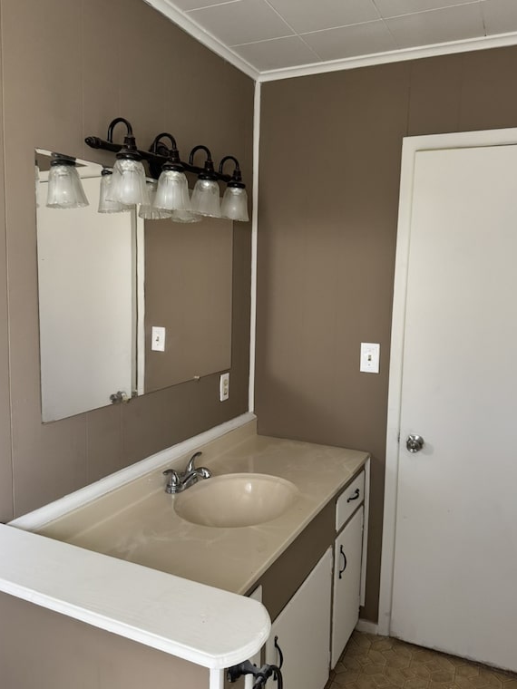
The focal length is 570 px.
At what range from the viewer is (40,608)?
1227mm

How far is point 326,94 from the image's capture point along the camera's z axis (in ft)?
7.75

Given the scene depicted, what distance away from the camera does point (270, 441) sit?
253 centimetres

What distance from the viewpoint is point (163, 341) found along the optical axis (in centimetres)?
201

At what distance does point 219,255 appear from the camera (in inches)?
91.1

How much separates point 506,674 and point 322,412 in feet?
4.03

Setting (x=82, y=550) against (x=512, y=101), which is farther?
(x=512, y=101)

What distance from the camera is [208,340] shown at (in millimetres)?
2271

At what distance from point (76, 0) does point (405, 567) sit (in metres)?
2.30

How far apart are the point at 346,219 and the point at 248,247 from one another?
443 mm

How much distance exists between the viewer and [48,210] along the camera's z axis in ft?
4.88

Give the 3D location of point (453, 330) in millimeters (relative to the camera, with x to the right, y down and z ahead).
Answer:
(750, -54, 2201)

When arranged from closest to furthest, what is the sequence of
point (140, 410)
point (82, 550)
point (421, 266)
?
1. point (82, 550)
2. point (140, 410)
3. point (421, 266)

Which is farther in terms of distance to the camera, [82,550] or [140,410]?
[140,410]

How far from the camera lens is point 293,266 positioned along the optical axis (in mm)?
2491

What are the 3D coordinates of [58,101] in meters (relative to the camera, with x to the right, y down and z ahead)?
(-0.52, -0.63, 1.49)

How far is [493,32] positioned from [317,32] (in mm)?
620

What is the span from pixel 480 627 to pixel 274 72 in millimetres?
2415

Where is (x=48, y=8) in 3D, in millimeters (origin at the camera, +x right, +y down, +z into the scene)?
(-529, -847, 1442)

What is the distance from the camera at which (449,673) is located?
2.24 m

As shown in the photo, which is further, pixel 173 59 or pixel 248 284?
pixel 248 284

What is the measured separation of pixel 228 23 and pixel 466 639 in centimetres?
249

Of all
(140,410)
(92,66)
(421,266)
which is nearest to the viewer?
(92,66)
